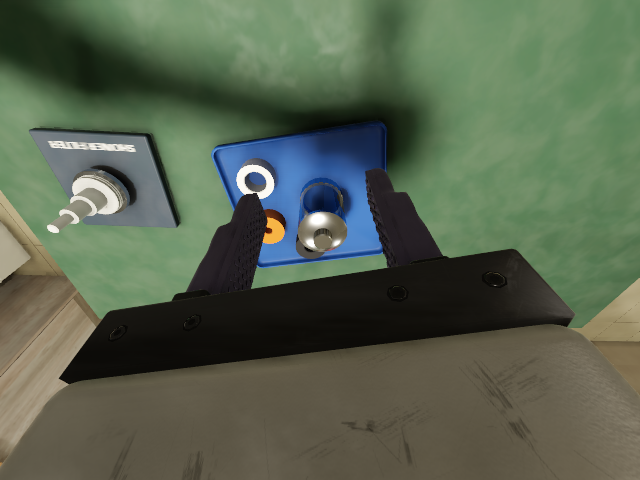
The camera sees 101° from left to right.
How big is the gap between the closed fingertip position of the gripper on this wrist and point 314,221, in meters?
0.13

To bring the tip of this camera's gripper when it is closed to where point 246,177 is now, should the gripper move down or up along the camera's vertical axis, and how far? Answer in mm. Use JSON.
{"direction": "up", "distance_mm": 55}

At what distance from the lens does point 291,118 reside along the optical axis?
0.30 metres

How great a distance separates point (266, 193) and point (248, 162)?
42 millimetres

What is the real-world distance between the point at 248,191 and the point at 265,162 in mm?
42

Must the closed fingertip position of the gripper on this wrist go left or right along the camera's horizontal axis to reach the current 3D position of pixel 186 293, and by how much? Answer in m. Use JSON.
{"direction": "left", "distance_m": 0.041}

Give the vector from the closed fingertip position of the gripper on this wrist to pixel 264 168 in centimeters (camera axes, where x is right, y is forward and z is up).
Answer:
(-6.2, 16.3, 6.1)

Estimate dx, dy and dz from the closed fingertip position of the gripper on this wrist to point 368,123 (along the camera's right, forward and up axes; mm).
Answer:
(58, 146, 107)

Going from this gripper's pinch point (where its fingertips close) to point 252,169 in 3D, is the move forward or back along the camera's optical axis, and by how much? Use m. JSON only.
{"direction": "forward", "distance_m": 0.163}

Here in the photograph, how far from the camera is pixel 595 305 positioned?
526mm

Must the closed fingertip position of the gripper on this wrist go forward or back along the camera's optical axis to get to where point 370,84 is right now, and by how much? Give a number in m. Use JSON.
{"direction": "forward", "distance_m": 0.133}

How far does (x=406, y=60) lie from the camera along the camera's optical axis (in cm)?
27.1

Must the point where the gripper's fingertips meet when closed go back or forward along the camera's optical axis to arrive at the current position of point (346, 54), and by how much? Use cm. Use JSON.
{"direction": "forward", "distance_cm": 11.6}

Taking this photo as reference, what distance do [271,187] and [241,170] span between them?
0.04 meters

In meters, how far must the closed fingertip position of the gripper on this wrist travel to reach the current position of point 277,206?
0.23

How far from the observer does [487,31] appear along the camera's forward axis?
25.7 centimetres

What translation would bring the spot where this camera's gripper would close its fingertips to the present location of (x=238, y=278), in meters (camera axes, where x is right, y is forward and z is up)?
(-0.029, -0.045, -0.040)

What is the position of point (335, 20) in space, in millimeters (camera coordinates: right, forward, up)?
(15, 250, 209)

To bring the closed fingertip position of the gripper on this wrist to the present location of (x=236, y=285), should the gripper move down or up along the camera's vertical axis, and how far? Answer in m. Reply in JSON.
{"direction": "down", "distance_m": 0.042}

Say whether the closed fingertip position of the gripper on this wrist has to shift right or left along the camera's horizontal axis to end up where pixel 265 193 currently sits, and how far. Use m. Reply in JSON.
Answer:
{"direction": "left", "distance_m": 0.065}
